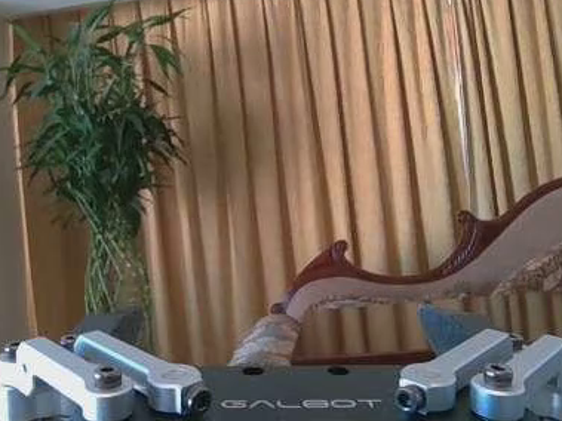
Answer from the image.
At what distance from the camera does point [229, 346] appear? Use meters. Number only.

3.23

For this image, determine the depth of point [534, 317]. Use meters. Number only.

1.19

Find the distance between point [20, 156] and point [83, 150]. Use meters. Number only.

1.01

